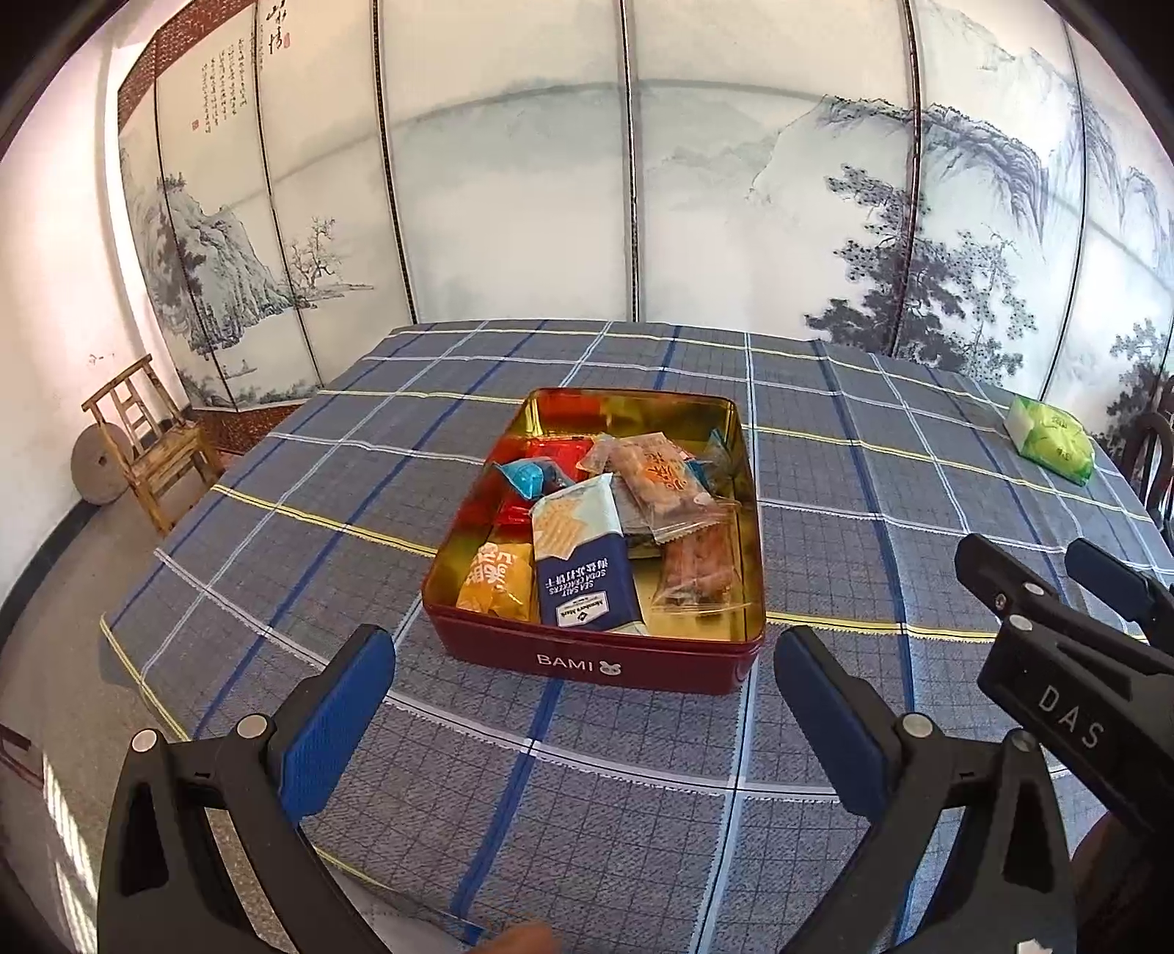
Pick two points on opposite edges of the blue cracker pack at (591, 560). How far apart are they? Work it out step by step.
Physical size ~ 5.5 cm
Edge pixels: (537, 572), (626, 553)
Apparent size = sqrt((626 - 537)**2 + (572 - 553)**2) = 91 px
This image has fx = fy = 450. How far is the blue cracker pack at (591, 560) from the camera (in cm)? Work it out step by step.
Depth = focal length * physical size / apparent size = 450 * 5.5 / 91 = 27.2 cm
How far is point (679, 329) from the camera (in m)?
0.630
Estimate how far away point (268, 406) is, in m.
1.302
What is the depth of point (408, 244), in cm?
79.9
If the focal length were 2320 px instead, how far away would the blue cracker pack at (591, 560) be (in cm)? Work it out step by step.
Depth = focal length * physical size / apparent size = 2320 * 5.5 / 91 = 140.2 cm
